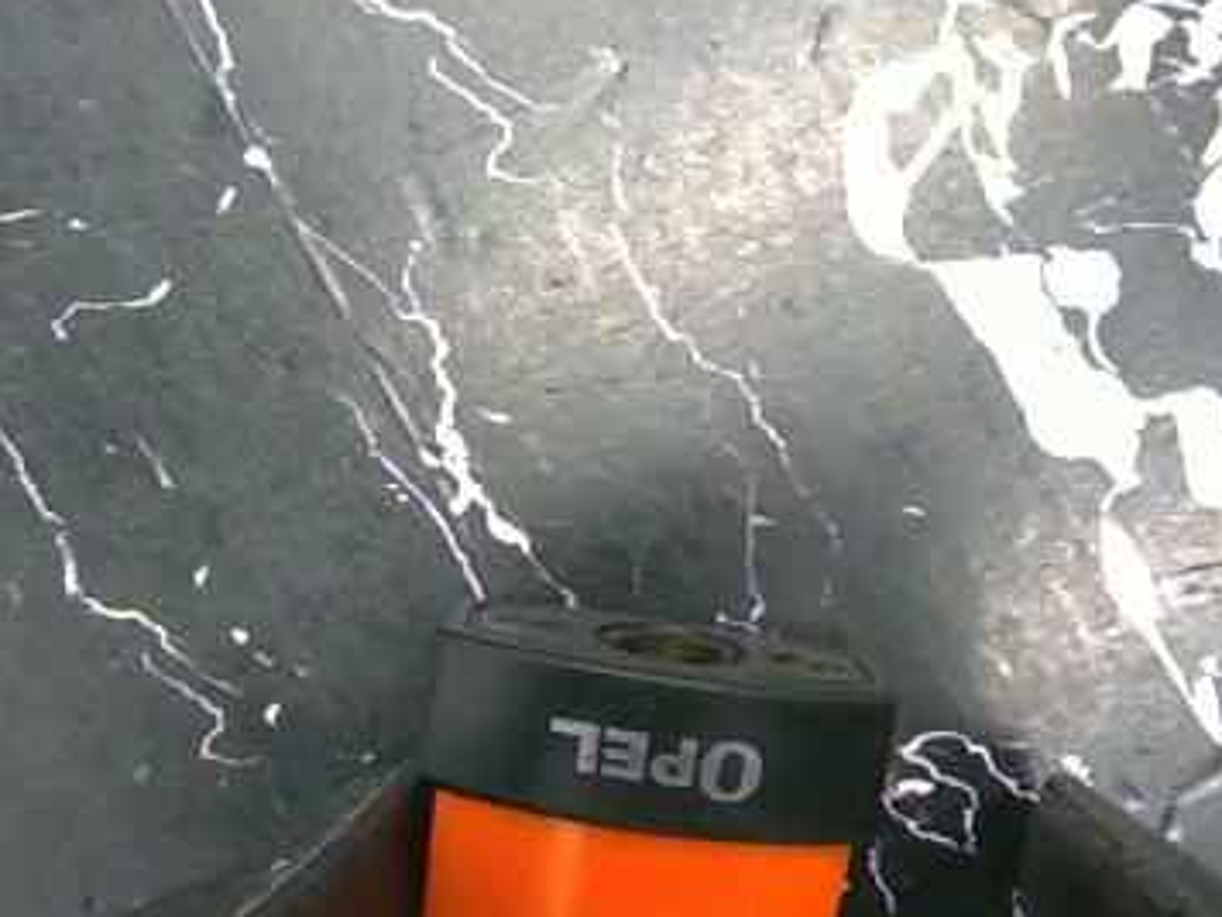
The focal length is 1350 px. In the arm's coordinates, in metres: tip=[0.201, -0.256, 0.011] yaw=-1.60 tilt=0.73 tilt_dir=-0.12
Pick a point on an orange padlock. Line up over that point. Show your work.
Orange padlock: pixel (640, 915)
Spot straight below the gripper: (723, 801)
Error right in the picture ≈ -0.009 m
Error up in the picture ≈ -0.004 m
Picture right, in the arm's axes = (cos(yaw), sin(yaw)) = (cos(-1.60), sin(-1.60)) = (-0.029, -1.000)
Picture up, in the arm's axes = (-sin(yaw), cos(yaw)) = (1.000, -0.029)
Move = error right × picture right + error up × picture up = -0.009 × (-0.029, -1.000) + (-0.004) × (1.000, -0.029) = (-0.004, 0.009) m
New position = tip + move = (0.201, -0.256) + (-0.004, 0.009) = (0.197, -0.247) m
Distance to move = √((-0.004)² + 0.009²) = 0.010 m
Lined up to begin with (within 0.02 m)? 0.010 < 0.02, so yes
